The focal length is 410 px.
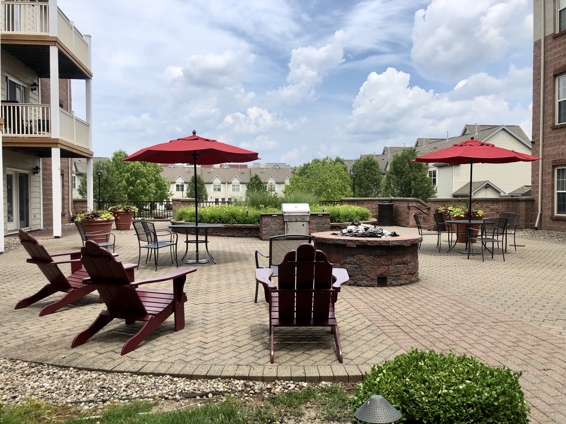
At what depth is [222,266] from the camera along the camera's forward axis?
8695 mm

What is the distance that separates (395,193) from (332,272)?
33.3 meters

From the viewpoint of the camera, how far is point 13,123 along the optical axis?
44.8 ft

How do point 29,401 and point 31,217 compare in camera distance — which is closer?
point 29,401

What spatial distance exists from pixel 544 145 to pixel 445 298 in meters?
13.5

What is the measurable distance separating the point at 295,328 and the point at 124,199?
135 feet

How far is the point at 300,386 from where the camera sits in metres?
3.20

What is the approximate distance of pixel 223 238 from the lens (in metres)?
14.1

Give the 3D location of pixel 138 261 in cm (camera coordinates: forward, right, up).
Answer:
(891, -310, -107)

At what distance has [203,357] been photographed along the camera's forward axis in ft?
12.0

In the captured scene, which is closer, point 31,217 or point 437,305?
point 437,305

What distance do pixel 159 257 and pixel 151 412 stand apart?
24.0 feet

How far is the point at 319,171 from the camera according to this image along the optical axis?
54.2 m

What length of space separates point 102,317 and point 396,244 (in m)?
4.43

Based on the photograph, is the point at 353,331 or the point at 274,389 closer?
the point at 274,389

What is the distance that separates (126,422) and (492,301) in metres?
4.99

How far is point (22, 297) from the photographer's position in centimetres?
595

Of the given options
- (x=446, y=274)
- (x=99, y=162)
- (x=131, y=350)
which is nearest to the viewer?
(x=131, y=350)

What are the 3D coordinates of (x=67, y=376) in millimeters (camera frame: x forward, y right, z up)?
(3357, -1747, -1335)

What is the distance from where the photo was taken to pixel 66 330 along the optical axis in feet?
14.8

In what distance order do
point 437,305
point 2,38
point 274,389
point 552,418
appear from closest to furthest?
point 552,418 → point 274,389 → point 437,305 → point 2,38

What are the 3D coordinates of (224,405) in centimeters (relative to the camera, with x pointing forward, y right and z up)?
(284, -40, -133)

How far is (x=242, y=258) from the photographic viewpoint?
9.74 metres
